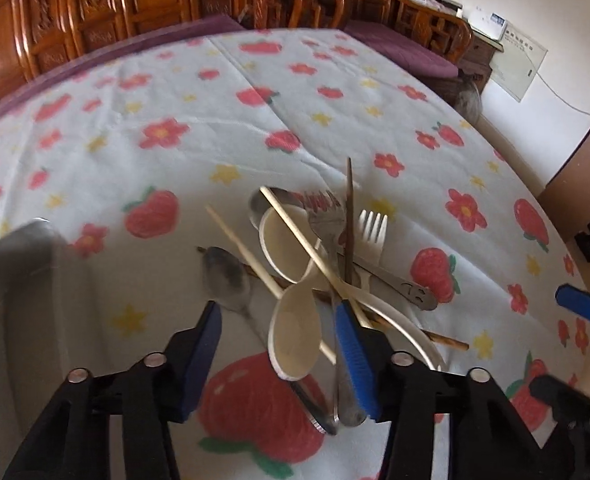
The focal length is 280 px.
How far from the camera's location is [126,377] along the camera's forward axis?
0.062 metres

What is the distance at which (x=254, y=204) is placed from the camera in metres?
0.195

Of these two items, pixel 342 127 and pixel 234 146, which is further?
pixel 342 127

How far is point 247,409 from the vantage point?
0.141 metres

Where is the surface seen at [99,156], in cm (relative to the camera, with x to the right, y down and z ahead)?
(-20.6, -8.9, 22.7)

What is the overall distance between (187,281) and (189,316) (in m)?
0.025

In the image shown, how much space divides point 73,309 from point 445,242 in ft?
0.945

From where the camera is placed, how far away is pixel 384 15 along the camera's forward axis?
1.027m

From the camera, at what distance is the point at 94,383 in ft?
0.193

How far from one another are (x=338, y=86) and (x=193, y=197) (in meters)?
0.266

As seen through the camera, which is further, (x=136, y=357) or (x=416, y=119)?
(x=416, y=119)

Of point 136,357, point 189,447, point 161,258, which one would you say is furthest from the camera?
point 161,258

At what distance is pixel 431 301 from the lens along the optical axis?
19.2 cm

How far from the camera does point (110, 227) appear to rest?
0.188 meters

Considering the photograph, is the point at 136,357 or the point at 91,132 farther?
the point at 91,132

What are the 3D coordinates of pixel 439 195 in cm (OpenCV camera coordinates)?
(15.1, -4.6, 25.5)

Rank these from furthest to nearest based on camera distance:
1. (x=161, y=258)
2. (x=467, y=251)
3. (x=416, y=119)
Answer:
1. (x=416, y=119)
2. (x=467, y=251)
3. (x=161, y=258)

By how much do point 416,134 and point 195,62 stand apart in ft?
1.138

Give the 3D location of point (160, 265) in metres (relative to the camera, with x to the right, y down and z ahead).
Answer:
(-0.096, 0.018, 0.180)

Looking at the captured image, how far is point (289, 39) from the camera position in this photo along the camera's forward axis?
43.9 cm

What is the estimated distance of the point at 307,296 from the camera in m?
0.162

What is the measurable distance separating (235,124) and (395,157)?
0.175 meters

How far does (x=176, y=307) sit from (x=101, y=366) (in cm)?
6.7
